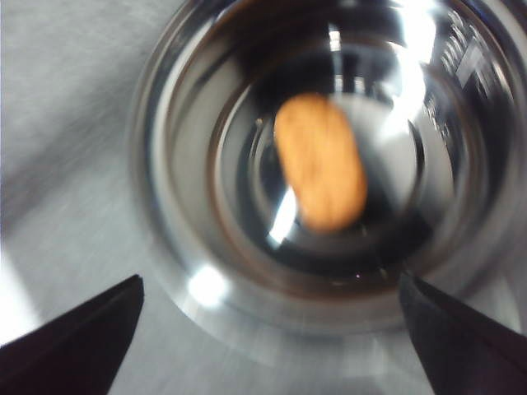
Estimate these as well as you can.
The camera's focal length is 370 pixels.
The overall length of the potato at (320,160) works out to 10 cm.
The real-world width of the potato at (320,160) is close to 5 cm.
